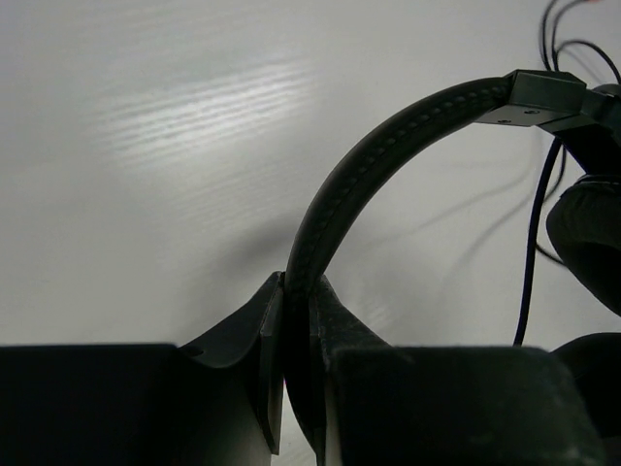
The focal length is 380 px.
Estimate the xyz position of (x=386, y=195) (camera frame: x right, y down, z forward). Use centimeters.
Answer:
(5.0, -2.9, 25.7)

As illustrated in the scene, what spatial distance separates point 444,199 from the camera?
280 mm

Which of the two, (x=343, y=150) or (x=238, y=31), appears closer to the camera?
(x=238, y=31)

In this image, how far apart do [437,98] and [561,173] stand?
0.970 ft

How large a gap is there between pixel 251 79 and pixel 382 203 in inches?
4.45

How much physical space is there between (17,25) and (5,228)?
9.1 cm

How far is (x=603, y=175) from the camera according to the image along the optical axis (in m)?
0.128

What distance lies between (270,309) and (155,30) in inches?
6.71

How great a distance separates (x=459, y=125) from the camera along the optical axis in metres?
0.113

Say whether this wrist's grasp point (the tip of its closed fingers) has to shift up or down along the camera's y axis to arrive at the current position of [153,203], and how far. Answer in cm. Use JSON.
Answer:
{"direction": "up", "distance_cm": 3.4}

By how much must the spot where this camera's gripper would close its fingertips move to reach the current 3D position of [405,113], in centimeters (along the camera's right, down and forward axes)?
(3.3, -5.3, -3.8)

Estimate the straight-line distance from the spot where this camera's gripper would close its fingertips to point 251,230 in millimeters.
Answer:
76

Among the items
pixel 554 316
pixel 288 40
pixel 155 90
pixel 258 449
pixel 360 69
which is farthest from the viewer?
pixel 554 316

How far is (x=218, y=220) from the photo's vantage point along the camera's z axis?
0.684 feet

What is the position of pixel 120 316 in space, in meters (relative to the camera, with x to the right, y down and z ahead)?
(-0.096, 0.039, 0.188)

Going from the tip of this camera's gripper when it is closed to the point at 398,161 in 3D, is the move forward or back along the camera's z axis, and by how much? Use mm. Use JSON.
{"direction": "back", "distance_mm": 39}

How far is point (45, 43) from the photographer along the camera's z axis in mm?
173

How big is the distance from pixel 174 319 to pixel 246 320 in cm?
12.1

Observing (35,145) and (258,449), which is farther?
(35,145)

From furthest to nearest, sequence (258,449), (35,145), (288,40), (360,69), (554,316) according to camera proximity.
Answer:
(554,316) > (360,69) > (288,40) > (35,145) > (258,449)

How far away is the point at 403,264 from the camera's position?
26.4 centimetres

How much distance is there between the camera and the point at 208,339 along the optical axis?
0.082 meters

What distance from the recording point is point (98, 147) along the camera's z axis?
0.183 meters

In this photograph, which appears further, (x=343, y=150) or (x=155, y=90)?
(x=343, y=150)

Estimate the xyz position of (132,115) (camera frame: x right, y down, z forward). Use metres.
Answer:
(-0.091, -0.062, 0.189)

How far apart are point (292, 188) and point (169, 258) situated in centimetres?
8.0

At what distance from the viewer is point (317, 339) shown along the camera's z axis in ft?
0.269
